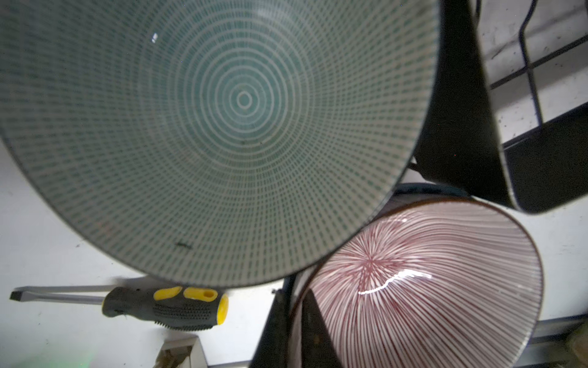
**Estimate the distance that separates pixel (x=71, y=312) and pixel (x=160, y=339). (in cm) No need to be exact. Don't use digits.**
Seven centimetres

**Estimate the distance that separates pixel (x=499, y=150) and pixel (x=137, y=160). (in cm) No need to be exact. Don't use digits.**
Thirteen centimetres

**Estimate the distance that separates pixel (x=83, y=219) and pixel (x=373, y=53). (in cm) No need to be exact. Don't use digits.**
Ten centimetres

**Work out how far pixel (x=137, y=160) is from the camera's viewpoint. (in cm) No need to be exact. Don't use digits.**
Eight centimetres

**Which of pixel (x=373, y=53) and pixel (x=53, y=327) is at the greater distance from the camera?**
Pixel (x=53, y=327)

